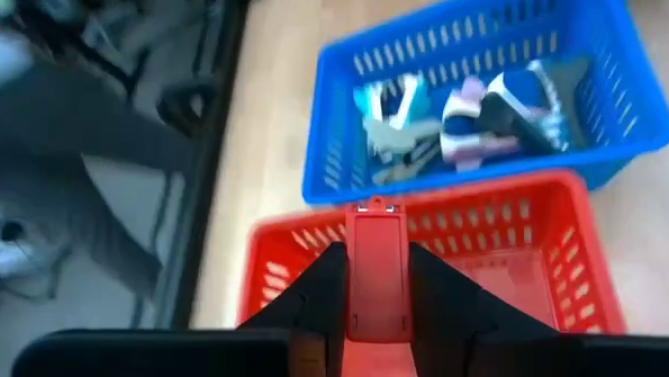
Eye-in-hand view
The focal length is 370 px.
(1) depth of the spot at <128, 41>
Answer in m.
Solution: 3.003
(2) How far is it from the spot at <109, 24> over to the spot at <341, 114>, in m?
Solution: 3.741
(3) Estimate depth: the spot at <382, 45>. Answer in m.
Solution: 0.226
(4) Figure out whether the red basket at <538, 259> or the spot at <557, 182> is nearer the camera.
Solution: spot at <557, 182>
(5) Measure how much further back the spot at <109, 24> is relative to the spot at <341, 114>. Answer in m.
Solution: 2.902
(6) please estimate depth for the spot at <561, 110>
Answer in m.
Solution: 0.183
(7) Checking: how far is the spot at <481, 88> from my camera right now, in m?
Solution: 0.198
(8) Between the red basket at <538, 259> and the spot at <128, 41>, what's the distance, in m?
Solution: 3.570
